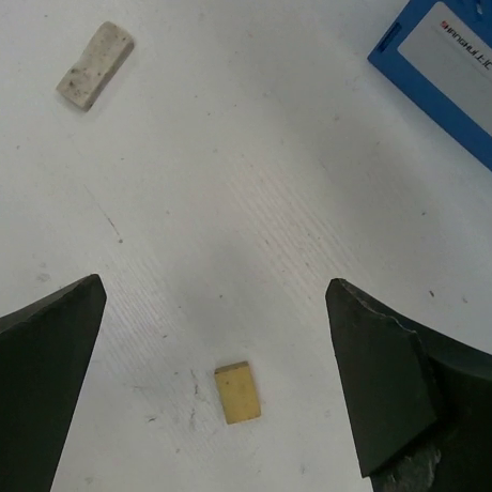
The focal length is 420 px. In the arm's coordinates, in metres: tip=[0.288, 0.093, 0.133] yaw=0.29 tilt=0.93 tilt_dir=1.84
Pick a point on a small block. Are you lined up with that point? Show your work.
Small block: pixel (235, 385)
Going straight down, the gripper lands at: (218, 276)
Offset right in the picture ≈ 0.012 m
Offset up in the picture ≈ -0.066 m
Picture right, in the arm's axes = (cos(yaw), sin(yaw)) = (cos(0.29), sin(0.29)) = (0.958, 0.286)
Picture up, in the arm's axes = (-sin(yaw), cos(yaw)) = (-0.286, 0.958)
Move = offset right × picture right + offset up × picture up = 0.012 × (0.958, 0.286) + (-0.066) × (-0.286, 0.958) = (0.030, -0.060) m
Goal = tip + move = (0.288, 0.093) + (0.030, -0.060) = (0.318, 0.033) m
Distance to move = √(0.030² + (-0.060)²) = 0.067 m
Lined up (within 0.02 m)? 0.067 ≥ 0.02, so no
